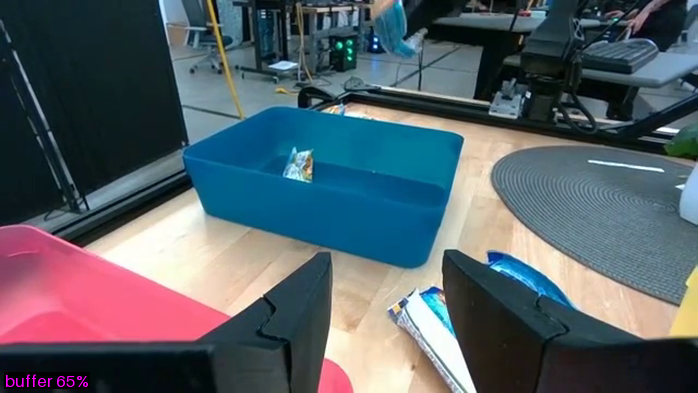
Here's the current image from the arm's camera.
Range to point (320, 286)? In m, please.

0.083 m.

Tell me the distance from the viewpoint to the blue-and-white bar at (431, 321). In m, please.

0.231 m.

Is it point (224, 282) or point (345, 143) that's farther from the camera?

Point (345, 143).

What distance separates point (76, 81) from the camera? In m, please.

1.359 m.

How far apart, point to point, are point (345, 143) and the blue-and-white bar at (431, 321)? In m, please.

0.253 m.

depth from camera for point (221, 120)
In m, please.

2.194 m.

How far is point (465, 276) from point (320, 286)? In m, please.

0.036 m.

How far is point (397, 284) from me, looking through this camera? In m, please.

0.289 m.

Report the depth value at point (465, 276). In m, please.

0.089 m.

